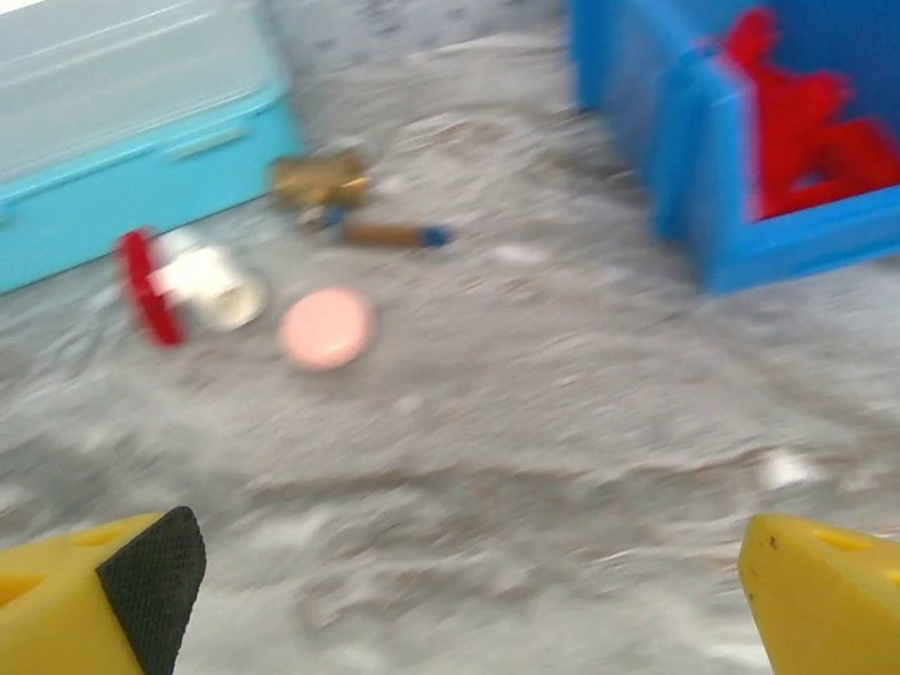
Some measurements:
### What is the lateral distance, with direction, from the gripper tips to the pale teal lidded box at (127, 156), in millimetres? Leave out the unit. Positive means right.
-203

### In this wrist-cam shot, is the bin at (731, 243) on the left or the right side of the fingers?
right

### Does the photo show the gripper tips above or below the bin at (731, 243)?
Below

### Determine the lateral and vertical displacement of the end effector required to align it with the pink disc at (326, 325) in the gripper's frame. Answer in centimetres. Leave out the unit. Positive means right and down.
(-7.4, 5.1)

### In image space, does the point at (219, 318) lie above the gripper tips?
Yep

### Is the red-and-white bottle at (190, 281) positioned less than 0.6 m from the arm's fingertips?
Yep

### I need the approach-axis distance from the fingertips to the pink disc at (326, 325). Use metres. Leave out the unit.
0.204

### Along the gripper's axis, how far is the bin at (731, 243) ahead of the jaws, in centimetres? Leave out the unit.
16.9

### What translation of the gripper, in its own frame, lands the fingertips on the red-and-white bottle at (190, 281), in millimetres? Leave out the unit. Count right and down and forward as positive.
(-154, 33, 222)

